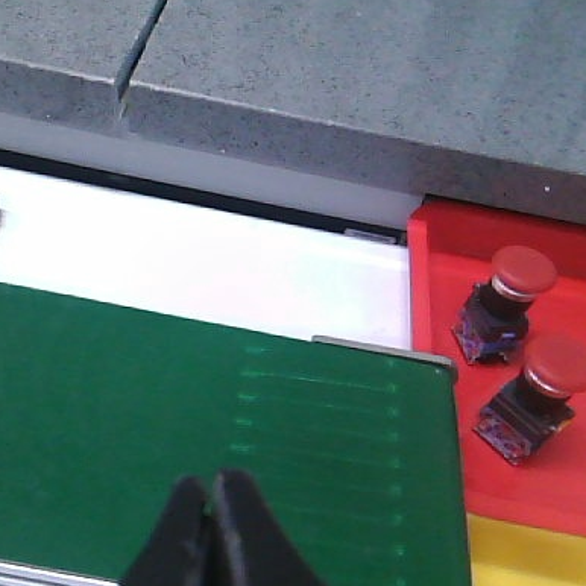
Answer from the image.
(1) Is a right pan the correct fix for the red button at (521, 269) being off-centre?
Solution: yes
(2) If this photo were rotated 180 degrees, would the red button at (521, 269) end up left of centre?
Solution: yes
